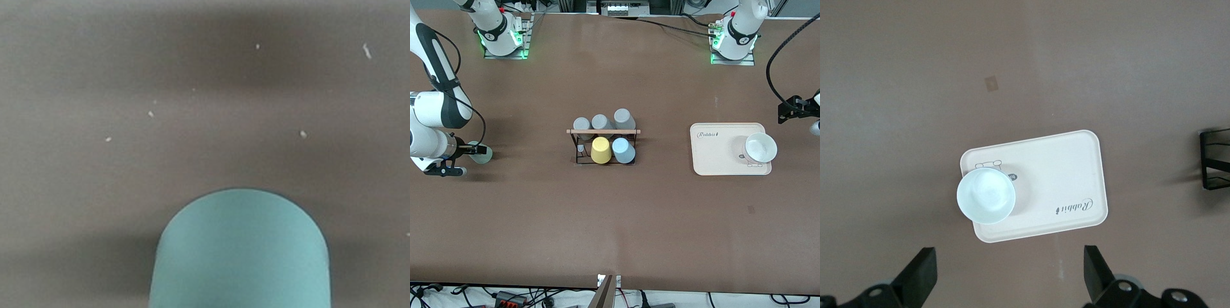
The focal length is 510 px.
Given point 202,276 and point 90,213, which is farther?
point 90,213

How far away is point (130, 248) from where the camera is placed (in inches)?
8.70

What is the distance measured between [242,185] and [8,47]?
101 millimetres

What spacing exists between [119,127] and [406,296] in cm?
14.3

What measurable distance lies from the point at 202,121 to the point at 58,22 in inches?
2.46

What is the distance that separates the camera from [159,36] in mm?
190

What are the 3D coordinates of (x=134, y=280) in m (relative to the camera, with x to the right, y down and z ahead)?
(-0.030, 0.055, 0.226)

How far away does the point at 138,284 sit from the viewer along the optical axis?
226 mm

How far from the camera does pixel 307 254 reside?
188 millimetres

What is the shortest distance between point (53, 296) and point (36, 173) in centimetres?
5.8

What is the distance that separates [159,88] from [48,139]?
4.9 centimetres

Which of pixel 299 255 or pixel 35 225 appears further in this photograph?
pixel 35 225

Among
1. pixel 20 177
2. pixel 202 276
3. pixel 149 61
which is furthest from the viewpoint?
pixel 20 177

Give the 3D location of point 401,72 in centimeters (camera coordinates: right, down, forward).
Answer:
(7.4, -3.1, 18.6)

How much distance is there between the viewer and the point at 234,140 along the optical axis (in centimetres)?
20.1

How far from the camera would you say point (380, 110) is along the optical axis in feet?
0.628

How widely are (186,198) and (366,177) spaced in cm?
7.4

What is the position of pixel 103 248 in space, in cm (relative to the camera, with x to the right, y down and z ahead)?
(-4.2, 4.1, 22.2)

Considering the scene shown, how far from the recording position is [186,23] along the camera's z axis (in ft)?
0.616

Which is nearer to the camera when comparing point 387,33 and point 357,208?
point 387,33

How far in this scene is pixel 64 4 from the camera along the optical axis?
0.190m

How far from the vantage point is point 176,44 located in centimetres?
19.1

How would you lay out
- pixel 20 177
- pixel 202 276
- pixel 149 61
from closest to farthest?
1. pixel 202 276
2. pixel 149 61
3. pixel 20 177
